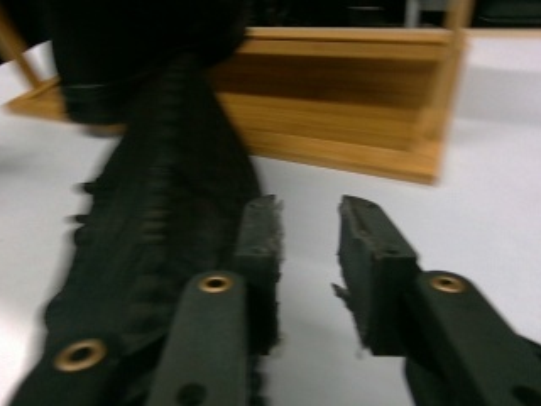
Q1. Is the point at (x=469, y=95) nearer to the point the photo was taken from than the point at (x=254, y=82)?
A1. yes

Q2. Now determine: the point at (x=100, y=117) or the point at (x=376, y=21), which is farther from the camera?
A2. the point at (x=376, y=21)

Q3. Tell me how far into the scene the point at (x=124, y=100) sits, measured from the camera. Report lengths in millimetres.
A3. 328 mm

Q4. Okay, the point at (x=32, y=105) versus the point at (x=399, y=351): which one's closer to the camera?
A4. the point at (x=399, y=351)

